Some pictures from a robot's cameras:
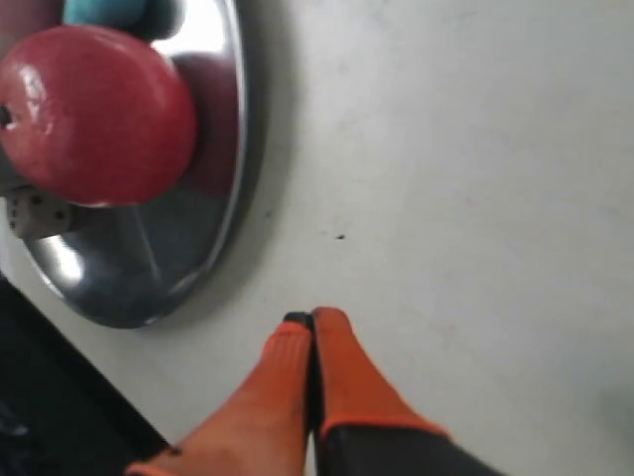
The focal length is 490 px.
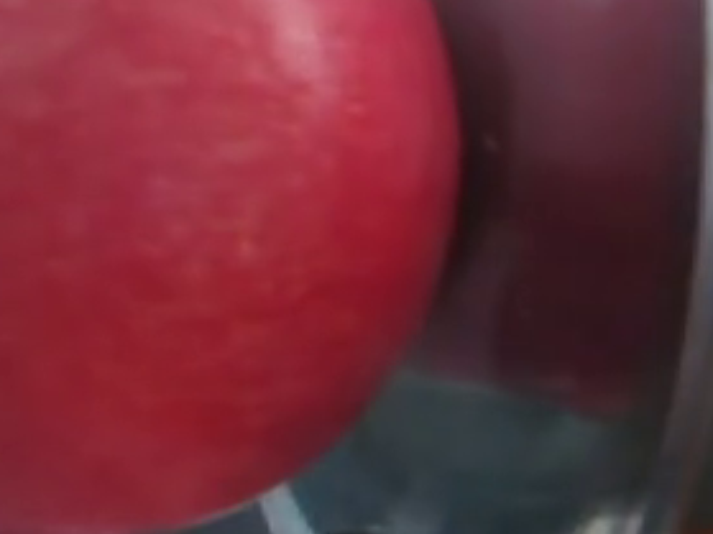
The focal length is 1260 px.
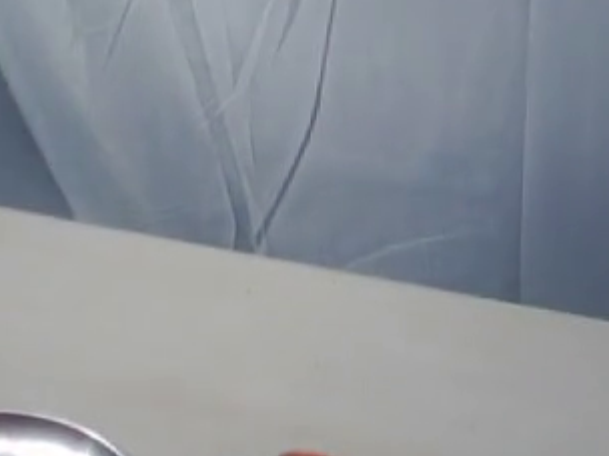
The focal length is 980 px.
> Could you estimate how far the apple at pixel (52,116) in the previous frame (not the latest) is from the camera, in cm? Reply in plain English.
The image puts the apple at pixel (52,116) in the previous frame (not the latest) at a depth of 10.2 centimetres.
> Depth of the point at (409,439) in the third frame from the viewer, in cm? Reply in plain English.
The distance between the lens and the point at (409,439) in the third frame is 54.9 centimetres.
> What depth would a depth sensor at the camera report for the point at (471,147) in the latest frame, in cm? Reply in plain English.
The distance between the lens and the point at (471,147) in the latest frame is 76.4 centimetres.
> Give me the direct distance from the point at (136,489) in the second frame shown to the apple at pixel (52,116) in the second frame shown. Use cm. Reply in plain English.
The actual distance between the point at (136,489) in the second frame shown and the apple at pixel (52,116) in the second frame shown is close to 3.6 centimetres.
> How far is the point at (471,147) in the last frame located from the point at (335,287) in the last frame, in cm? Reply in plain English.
The point at (471,147) in the last frame and the point at (335,287) in the last frame are 16.7 centimetres apart.
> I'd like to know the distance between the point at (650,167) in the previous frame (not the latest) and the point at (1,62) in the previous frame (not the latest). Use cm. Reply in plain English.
Straight-line distance, the point at (650,167) in the previous frame (not the latest) to the point at (1,62) in the previous frame (not the latest): 5.6 centimetres.
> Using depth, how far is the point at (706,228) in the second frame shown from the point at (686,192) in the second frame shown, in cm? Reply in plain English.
Straight-line distance, the point at (706,228) in the second frame shown to the point at (686,192) in the second frame shown: 0.9 centimetres.
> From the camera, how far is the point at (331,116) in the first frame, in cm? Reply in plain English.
The point at (331,116) in the first frame has a depth from the camera of 18.7 centimetres.
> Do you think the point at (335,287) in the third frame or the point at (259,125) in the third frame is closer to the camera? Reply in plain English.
Between the point at (335,287) in the third frame and the point at (259,125) in the third frame, the one more in the foreground is the point at (335,287) in the third frame.
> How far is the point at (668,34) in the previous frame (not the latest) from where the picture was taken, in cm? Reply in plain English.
The camera's distance to the point at (668,34) in the previous frame (not the latest) comes out to 11.1 centimetres.
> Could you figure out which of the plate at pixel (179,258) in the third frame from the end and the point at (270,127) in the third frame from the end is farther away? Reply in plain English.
Ranking the plate at pixel (179,258) in the third frame from the end and the point at (270,127) in the third frame from the end by depth, the farther comes out as the plate at pixel (179,258) in the third frame from the end.
